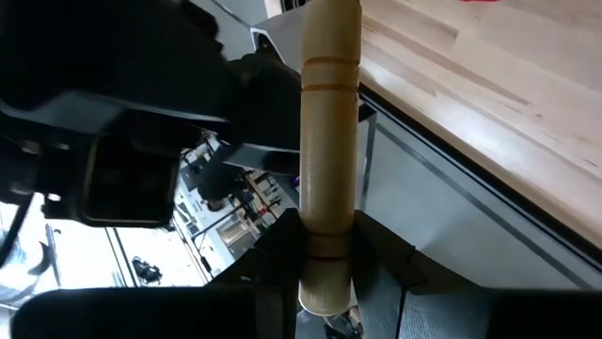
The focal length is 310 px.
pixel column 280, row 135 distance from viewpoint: 13.3 cm
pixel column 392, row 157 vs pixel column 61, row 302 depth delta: 229.0 cm
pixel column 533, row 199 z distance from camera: 43.0 cm
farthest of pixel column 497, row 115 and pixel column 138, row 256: Pixel column 138, row 256
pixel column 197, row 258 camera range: 353.8 cm
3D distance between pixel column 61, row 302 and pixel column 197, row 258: 383.4 cm
